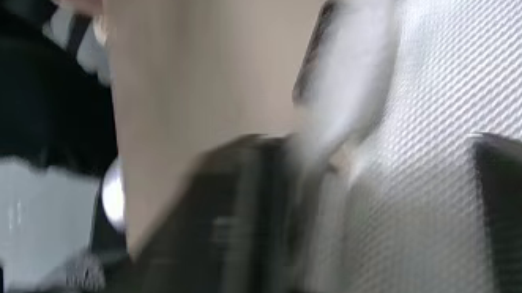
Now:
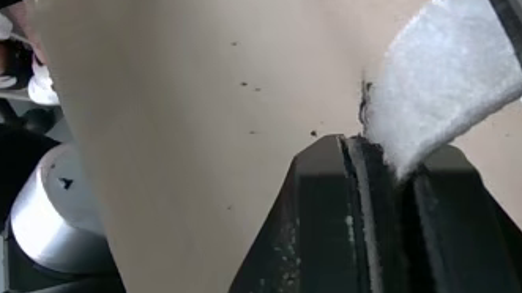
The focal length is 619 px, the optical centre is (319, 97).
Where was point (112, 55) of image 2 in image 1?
[160, 87]
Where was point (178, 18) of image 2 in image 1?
[210, 64]
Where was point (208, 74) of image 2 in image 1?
[224, 117]
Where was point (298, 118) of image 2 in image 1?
hidden
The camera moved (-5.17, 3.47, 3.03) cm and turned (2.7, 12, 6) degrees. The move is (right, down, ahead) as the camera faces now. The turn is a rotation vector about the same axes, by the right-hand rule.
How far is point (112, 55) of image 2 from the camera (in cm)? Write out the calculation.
Same point in image 1: (160, 87)
Lens distortion: small
Corrected for the turn = (160, 87) rotated by (-2.7, -12, -6) degrees = (13, 142)
Parallax in x = 13 - 112 = -99 px
Pixels from centre = 13 - 319 = -306 px
Depth = (focal length * move right - pixels from centre * move ahead) / parallax = (619 * (-5.17) - (-306) * 3.03) / (-99) = (-3200.23 - (-927.18)) / (-99) = -2273.05 / (-99) = 23.0 cm
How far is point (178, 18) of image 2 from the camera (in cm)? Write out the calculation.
Same point in image 1: (210, 64)
Lens distortion: small
Corrected for the turn = (210, 64) rotated by (-2.7, -12, -6) degrees = (68, 111)
Parallax in x = 68 - 178 = -110 px
Pixels from centre = 68 - 319 = -251 px
Depth = (focal length * move right - pixels from centre * move ahead) / parallax = (619 * (-5.17) - (-251) * 3.03) / (-110) = (-3200.23 - (-760.53)) / (-110) = -2439.7 / (-110) = 22.2 cm
